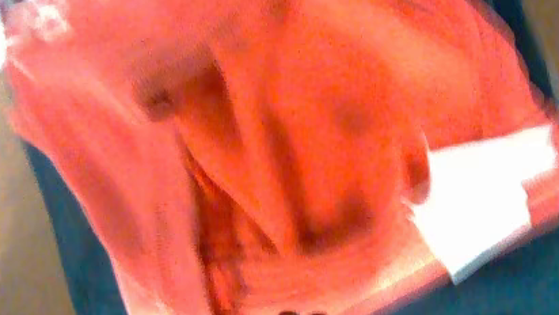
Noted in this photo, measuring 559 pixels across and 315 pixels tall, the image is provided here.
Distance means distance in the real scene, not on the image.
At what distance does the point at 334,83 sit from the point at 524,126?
7.7 cm

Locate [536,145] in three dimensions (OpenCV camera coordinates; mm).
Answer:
(102, -5, 169)

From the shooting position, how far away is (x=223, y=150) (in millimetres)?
172

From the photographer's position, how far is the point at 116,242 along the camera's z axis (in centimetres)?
19.7

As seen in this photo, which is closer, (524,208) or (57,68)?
(524,208)

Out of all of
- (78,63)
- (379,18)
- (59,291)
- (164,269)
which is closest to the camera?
(379,18)

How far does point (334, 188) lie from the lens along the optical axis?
0.531 feet

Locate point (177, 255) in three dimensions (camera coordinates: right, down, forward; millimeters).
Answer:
(-41, 40, 179)

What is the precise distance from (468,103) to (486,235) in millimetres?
56

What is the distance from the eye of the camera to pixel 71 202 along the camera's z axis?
25.7 cm

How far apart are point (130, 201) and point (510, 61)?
0.545 ft

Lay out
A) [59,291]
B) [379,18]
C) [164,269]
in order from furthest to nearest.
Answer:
[59,291], [164,269], [379,18]

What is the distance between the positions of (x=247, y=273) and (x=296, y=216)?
0.098ft

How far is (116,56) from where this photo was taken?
200 millimetres

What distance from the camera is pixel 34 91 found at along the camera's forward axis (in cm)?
21.8

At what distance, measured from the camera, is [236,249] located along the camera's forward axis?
17.0cm

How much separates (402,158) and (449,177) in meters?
0.021

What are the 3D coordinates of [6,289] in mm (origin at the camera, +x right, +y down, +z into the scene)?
(-225, 109, 369)

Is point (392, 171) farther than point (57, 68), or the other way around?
point (57, 68)

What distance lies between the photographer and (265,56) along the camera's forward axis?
0.549 ft

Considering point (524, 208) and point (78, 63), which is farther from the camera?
point (78, 63)

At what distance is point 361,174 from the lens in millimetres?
161

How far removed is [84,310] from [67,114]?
0.114 meters
